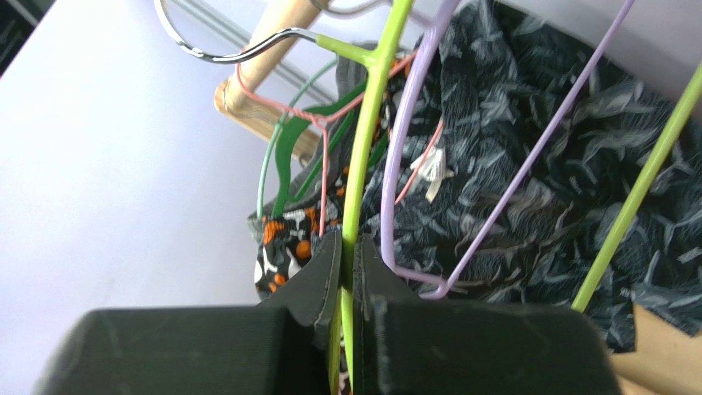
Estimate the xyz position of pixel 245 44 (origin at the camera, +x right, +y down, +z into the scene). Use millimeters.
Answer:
(-233, -351, 813)

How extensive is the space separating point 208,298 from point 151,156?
0.362 meters

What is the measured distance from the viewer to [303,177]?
1.587ft

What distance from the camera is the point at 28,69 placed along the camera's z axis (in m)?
0.683

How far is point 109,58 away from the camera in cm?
73.1

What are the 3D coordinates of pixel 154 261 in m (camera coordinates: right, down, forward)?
(-0.441, 0.150, 0.809)

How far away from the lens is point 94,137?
0.735m

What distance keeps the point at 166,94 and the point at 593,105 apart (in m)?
0.791

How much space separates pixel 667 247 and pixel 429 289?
300mm

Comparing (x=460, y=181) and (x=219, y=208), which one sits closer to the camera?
(x=460, y=181)

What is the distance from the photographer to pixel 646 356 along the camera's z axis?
0.437 meters

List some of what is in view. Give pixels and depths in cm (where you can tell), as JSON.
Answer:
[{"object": "wooden garment rail", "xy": [264, 66], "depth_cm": 31.0}, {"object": "hanger", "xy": [367, 123]}]

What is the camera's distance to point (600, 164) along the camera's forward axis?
455 millimetres

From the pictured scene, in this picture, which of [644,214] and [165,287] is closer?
[644,214]

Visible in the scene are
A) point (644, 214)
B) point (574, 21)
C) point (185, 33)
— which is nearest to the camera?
point (574, 21)

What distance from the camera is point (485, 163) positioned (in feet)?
1.288

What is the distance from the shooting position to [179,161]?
808mm

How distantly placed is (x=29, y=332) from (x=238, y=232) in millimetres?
458
